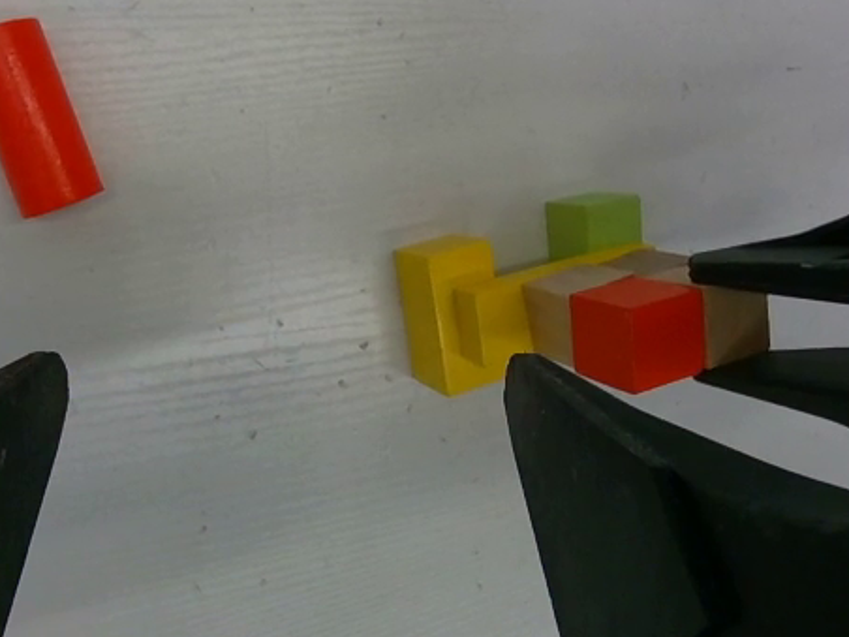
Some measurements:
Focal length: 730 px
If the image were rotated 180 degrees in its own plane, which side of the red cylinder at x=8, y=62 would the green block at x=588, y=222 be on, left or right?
Left
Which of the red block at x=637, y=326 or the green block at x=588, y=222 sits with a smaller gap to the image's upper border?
The green block
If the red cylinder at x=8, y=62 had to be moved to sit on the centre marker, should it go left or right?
Right
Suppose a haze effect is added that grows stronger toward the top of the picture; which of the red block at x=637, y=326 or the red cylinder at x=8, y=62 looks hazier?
The red cylinder
